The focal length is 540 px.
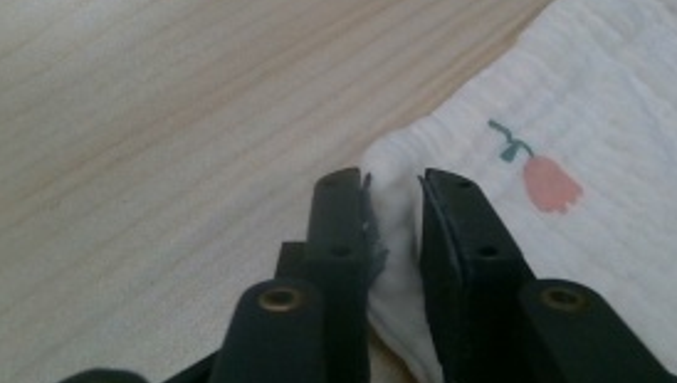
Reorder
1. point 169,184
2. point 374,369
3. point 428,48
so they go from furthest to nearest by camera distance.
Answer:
point 428,48 → point 169,184 → point 374,369

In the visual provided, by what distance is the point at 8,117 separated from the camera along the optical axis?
118 millimetres

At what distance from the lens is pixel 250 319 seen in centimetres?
6.4

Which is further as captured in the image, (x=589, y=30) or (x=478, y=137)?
(x=589, y=30)

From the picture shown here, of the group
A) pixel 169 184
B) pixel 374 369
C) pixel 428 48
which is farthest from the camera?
pixel 428 48

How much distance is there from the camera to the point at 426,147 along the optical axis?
11.5 centimetres

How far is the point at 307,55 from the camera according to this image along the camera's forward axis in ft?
0.456

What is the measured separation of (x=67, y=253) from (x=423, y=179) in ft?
0.233

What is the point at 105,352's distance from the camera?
0.099 meters

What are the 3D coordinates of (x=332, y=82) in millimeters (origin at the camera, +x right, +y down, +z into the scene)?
(-2, -28, 136)

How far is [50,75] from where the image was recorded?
0.124 metres

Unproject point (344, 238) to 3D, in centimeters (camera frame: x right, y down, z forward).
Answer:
(0.1, 0.7, 7.9)

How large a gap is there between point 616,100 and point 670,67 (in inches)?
1.05

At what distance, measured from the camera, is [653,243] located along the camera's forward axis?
12.9 centimetres

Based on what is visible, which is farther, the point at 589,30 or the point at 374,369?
the point at 589,30

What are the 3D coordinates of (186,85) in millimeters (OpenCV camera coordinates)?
(-36, -26, 129)

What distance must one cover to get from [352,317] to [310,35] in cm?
9.1

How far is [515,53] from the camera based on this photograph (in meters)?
0.152

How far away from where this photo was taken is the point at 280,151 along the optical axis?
124 millimetres

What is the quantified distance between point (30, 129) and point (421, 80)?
9.4 cm

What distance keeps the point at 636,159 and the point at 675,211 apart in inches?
0.64

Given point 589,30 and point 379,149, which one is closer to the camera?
point 379,149
